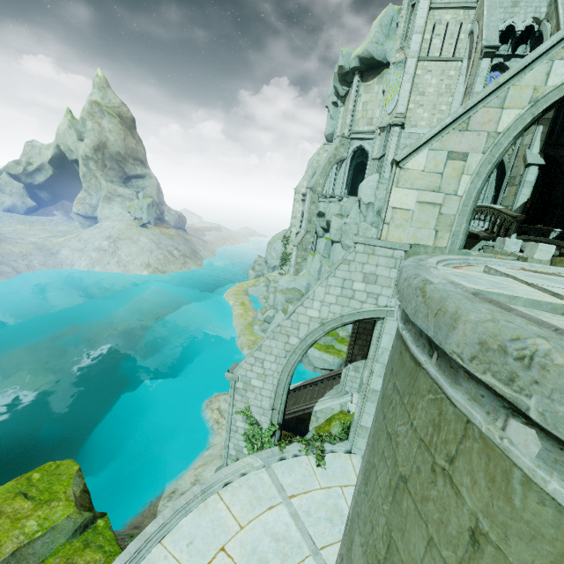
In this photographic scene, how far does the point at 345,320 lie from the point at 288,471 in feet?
17.4

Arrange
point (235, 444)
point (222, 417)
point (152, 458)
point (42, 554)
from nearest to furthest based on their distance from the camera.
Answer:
point (42, 554) → point (235, 444) → point (152, 458) → point (222, 417)

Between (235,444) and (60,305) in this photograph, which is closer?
(235,444)

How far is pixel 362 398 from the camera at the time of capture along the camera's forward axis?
32.5ft

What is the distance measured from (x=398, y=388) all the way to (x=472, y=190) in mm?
7537

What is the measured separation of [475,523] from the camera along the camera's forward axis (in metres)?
1.33

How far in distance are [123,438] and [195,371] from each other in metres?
6.33

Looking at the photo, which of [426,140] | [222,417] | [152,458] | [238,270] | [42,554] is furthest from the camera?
[238,270]

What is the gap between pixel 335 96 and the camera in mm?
34469

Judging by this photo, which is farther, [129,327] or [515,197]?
[129,327]

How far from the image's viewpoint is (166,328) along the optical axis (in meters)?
33.4

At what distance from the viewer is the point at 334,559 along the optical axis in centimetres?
711

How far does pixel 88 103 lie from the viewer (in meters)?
51.7

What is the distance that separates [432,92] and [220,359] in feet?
94.2

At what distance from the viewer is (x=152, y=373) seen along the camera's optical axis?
26500 mm

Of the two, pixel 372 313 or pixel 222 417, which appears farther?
pixel 222 417

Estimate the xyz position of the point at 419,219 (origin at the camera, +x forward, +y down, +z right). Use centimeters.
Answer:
(809, -178, 393)

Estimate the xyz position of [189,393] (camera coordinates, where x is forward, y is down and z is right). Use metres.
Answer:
(20.14, 7.96, -6.58)

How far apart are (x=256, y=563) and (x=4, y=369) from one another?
109 feet

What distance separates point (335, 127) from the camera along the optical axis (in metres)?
35.2

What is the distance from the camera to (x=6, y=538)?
26.8 feet

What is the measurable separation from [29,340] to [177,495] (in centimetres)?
2860

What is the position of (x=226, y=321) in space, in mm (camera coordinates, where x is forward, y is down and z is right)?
(33031, 4593, -6451)
